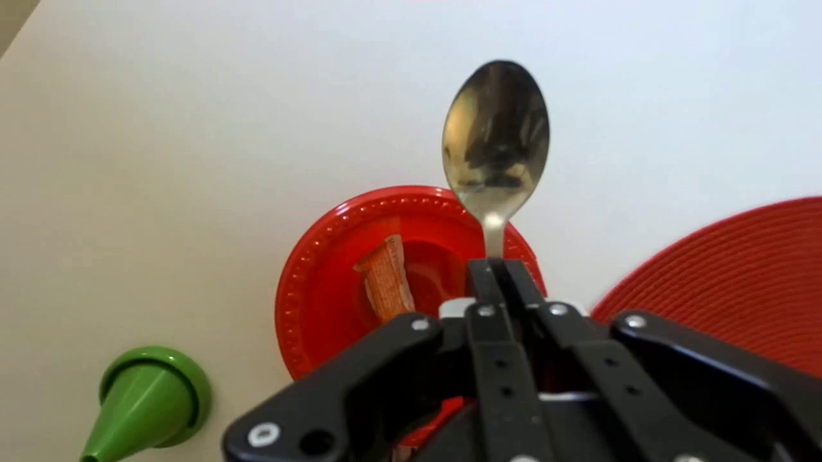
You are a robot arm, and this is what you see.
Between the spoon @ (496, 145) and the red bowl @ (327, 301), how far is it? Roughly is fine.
0.15 meters
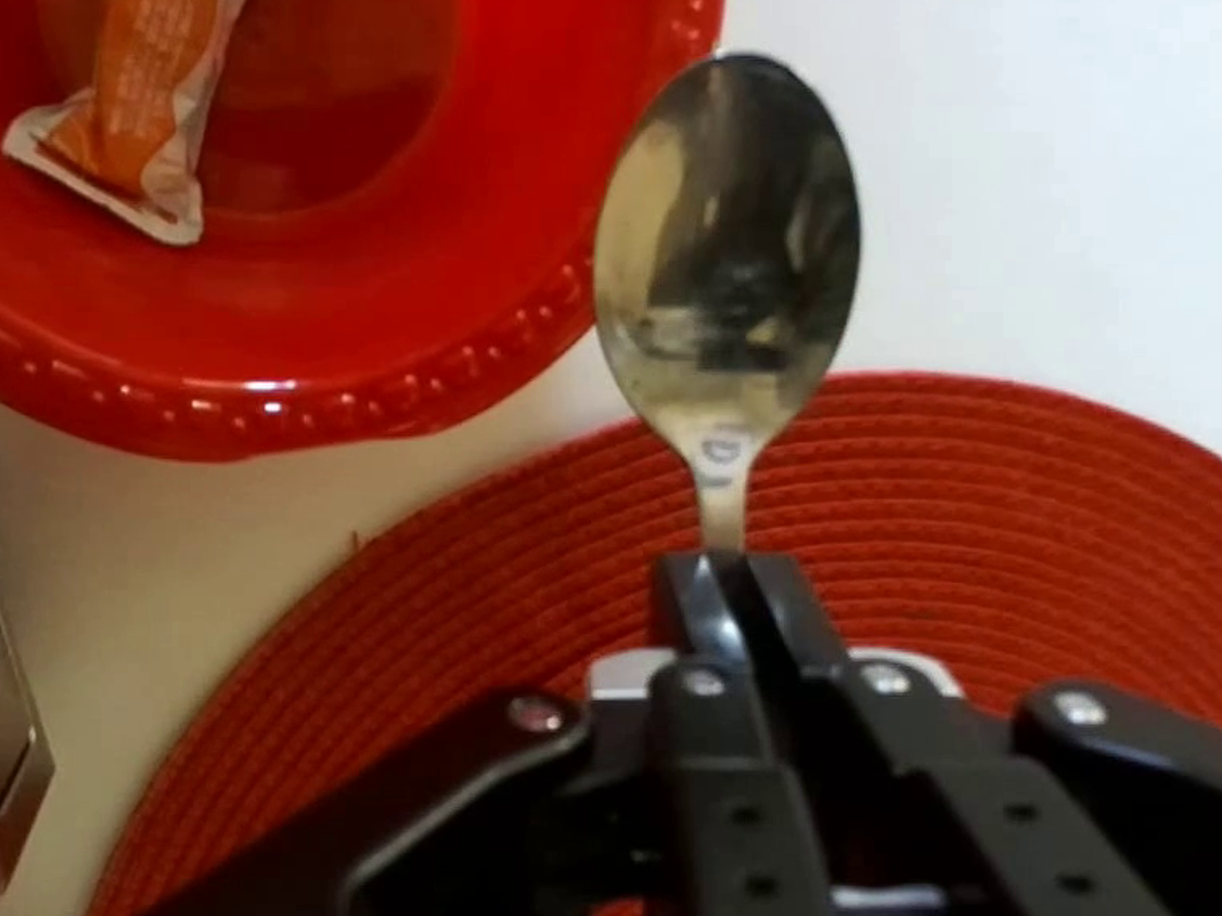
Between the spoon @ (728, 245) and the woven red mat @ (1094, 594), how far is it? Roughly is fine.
0.17 meters
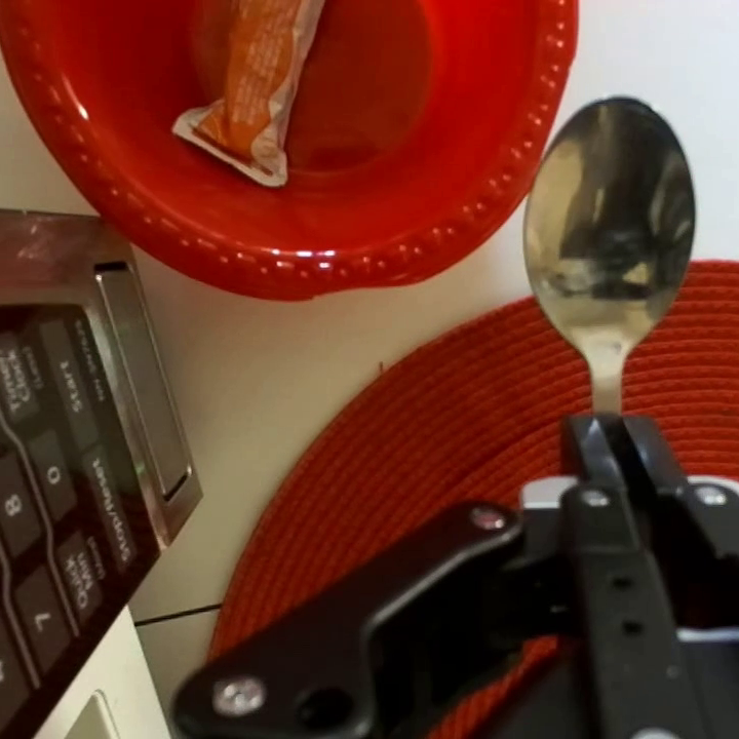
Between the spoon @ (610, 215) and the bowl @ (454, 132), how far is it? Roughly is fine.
0.09 meters
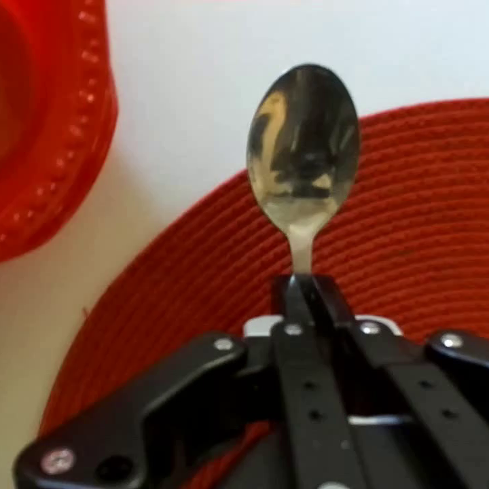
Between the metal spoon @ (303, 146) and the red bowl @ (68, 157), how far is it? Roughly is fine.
0.07 meters
